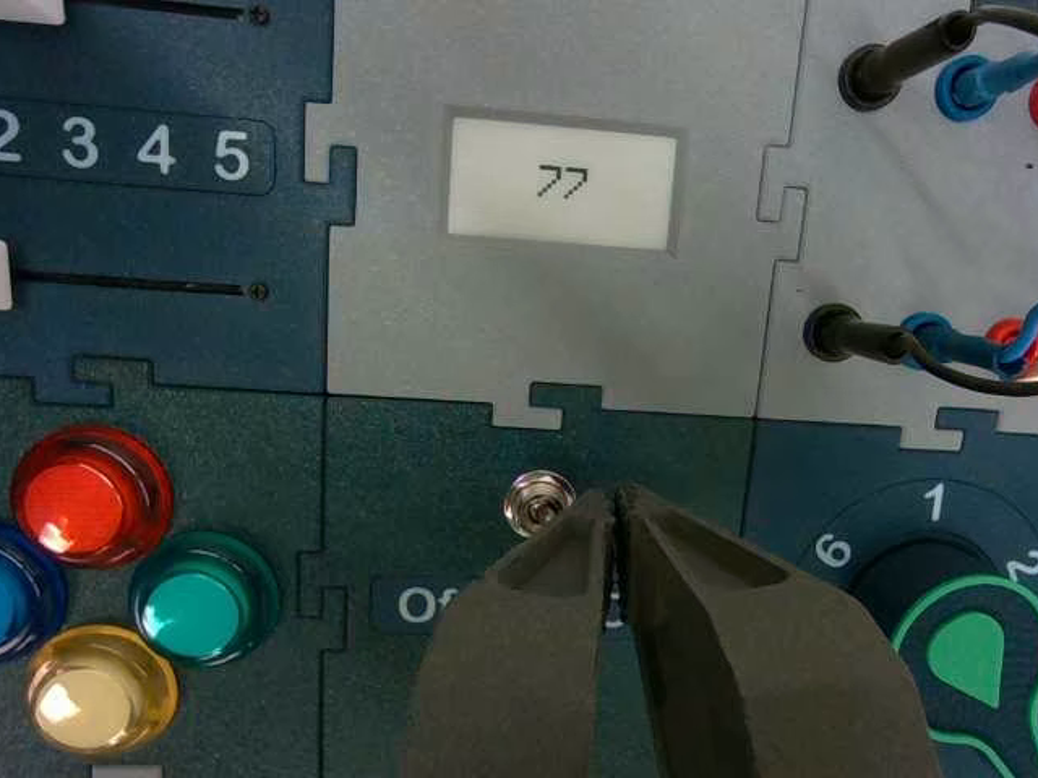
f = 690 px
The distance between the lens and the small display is 15 cm.
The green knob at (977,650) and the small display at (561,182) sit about 14 cm from each other.
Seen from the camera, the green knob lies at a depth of 16 cm.
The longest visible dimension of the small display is 5 cm.
